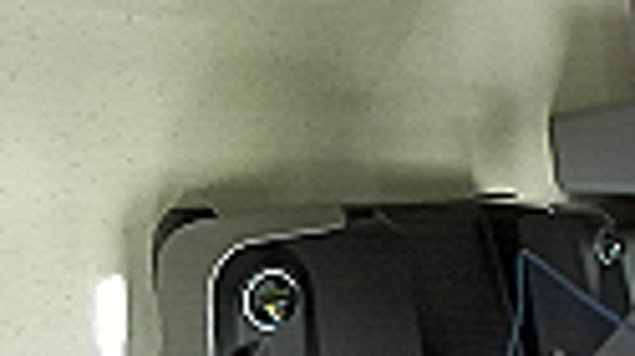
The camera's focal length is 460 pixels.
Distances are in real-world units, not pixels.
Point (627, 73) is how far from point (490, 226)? roughly 988 mm
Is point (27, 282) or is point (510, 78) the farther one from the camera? point (510, 78)
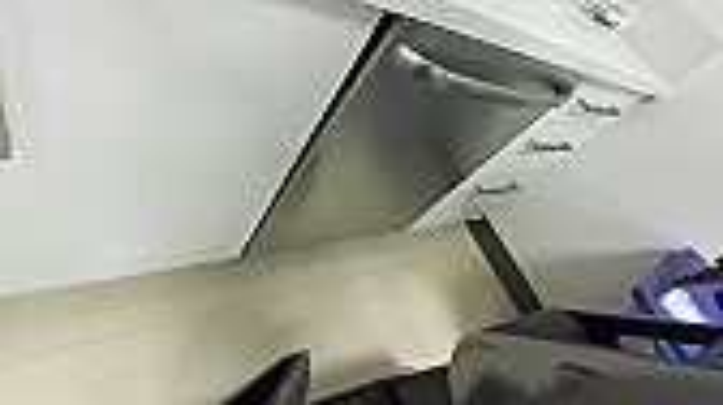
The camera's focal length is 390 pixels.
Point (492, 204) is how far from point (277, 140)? roughly 1153 mm
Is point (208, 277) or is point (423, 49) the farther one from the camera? point (208, 277)
